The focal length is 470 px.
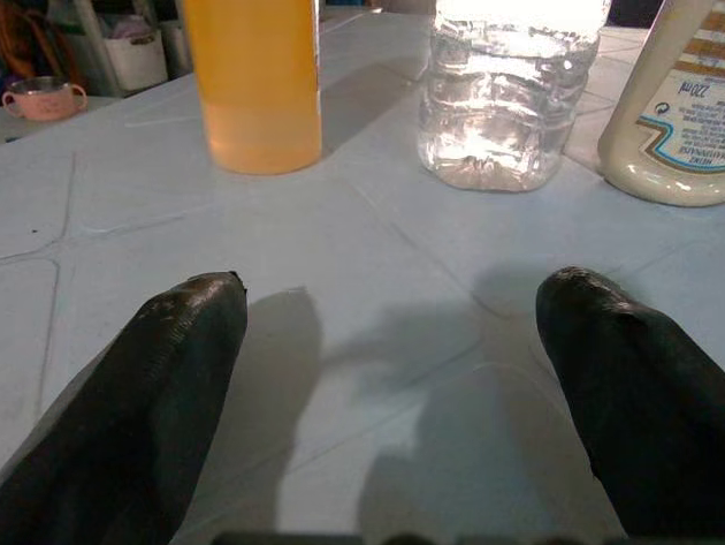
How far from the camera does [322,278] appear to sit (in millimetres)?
145

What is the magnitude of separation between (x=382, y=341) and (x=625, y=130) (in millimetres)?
134

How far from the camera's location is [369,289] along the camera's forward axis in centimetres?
14.0

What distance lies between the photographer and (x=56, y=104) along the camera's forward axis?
0.96 m

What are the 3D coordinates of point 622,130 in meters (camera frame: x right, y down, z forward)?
(0.101, -0.055, 0.181)

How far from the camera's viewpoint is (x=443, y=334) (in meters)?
0.12

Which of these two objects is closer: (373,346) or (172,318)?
(172,318)

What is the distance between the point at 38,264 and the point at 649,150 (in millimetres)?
217

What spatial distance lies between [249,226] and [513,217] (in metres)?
0.10

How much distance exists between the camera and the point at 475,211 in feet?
0.60

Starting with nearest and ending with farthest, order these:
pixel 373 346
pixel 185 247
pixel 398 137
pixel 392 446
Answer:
pixel 392 446, pixel 373 346, pixel 185 247, pixel 398 137

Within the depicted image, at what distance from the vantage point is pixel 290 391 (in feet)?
0.36

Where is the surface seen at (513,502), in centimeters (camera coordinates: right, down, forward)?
(2.8, 4.3, 8.8)

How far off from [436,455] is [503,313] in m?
0.05

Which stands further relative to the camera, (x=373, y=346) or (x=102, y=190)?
(x=102, y=190)

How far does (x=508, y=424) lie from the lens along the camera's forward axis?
102mm

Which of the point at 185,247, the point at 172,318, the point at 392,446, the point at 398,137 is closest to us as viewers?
the point at 172,318

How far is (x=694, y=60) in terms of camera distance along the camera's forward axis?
0.16m

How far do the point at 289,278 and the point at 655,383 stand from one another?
0.10 meters

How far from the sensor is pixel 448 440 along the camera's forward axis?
0.325 ft

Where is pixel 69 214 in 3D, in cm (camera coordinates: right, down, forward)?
(-10.9, -2.2, 17.6)

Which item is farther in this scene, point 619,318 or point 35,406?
point 35,406

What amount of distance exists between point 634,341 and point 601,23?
142mm
